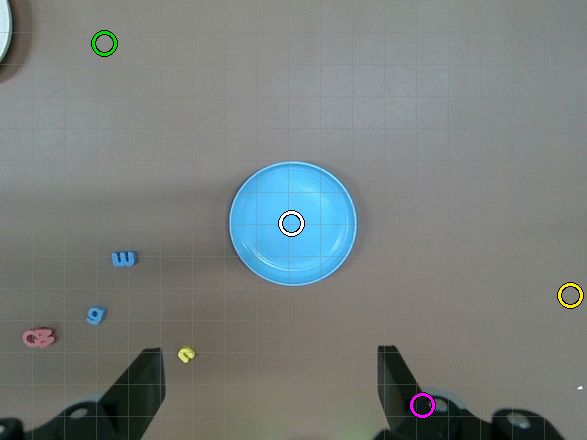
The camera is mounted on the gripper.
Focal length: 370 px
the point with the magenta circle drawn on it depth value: 10.5 centimeters
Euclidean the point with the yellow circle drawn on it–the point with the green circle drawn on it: 83.5 centimeters
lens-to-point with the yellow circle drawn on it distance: 59.5 centimeters
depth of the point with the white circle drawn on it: 58.4 centimeters
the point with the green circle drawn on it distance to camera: 53.4 centimeters
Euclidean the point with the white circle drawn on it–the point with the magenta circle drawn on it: 48.3 centimeters
